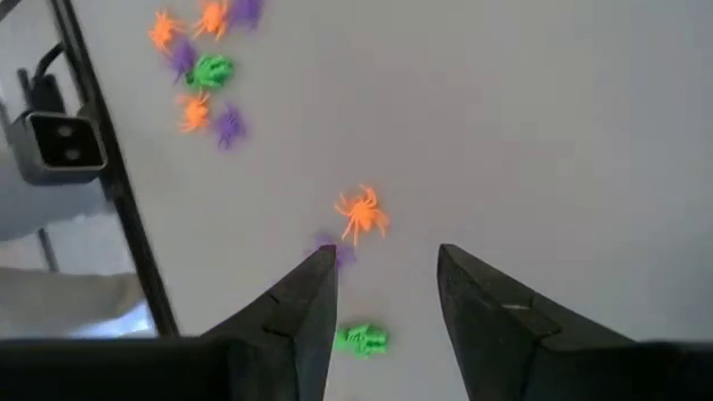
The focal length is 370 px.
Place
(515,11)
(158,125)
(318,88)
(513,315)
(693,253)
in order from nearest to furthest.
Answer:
1. (513,315)
2. (693,253)
3. (515,11)
4. (318,88)
5. (158,125)

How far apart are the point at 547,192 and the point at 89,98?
1.033 ft

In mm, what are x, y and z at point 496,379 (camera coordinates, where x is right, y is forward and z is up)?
(27, 72, -35)

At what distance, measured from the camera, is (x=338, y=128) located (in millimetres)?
202

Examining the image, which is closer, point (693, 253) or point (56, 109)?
point (693, 253)

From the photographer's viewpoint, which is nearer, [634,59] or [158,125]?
[634,59]

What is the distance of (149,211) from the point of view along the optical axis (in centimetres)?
26.5

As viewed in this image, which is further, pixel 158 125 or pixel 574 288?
pixel 158 125

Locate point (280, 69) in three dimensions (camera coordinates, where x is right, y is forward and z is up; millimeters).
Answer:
(-43, 213, 75)

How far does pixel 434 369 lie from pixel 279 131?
0.505ft

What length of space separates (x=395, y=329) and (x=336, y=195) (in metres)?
0.078

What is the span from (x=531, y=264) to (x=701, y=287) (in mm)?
60

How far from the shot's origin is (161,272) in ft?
0.872

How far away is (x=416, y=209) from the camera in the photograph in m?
0.188

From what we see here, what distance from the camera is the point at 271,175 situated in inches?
8.70

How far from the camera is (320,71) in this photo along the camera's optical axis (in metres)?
0.203

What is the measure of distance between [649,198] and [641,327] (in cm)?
5.4

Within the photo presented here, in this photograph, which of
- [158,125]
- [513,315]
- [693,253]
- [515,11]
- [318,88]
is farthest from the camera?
[158,125]

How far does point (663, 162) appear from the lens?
0.484ft

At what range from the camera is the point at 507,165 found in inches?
6.71

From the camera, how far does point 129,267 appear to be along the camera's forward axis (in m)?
0.285

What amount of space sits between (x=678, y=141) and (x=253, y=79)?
207 mm

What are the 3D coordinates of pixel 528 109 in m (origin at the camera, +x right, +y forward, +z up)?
(0.077, 0.166, 0.041)
